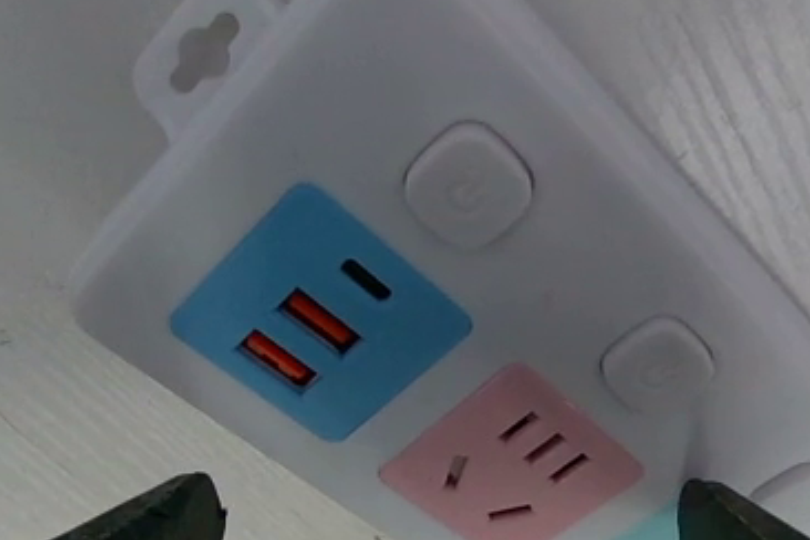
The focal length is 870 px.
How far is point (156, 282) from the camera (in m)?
0.128
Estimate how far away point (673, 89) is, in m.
0.141
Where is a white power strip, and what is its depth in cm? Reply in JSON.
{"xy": [406, 255], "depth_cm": 12.6}
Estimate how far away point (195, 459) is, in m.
0.187
